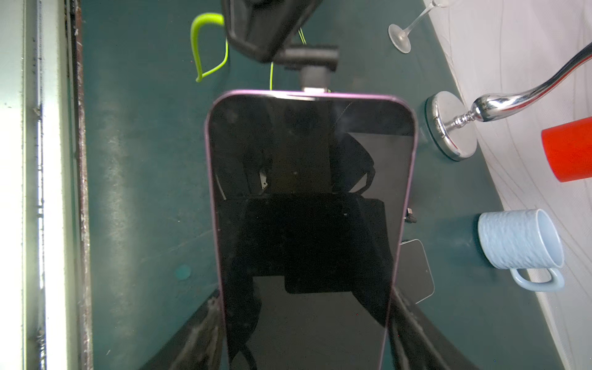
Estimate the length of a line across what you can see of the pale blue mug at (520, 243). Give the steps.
Physical size ~ 13.3 cm
Opposite edges: (518, 210), (523, 287)
Size in the image = sqrt((523 - 518)**2 + (287 - 210)**2) = 77 px
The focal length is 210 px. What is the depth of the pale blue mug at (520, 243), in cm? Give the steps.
Distance from the camera = focal length * physical size / size in the image = 210 * 13.3 / 77 = 36.3 cm
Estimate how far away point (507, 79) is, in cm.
52.3
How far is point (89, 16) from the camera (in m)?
0.191
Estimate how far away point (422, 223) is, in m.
0.346
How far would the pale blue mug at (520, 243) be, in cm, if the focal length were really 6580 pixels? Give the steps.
Distance from the camera = focal length * physical size / size in the image = 6580 * 13.3 / 77 = 1136.5 cm
